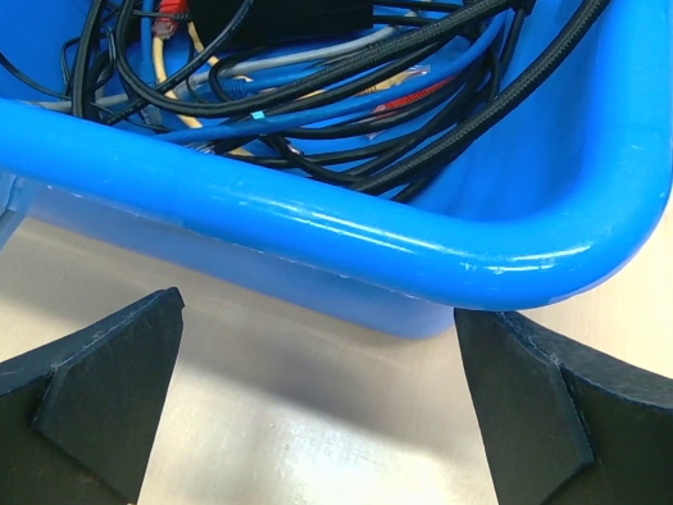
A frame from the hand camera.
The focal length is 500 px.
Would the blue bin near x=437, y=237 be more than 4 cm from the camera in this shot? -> yep
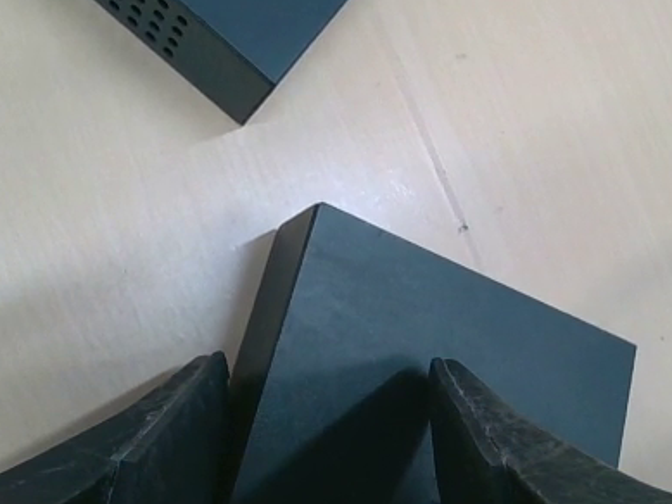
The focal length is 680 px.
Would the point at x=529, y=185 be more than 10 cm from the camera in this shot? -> yep
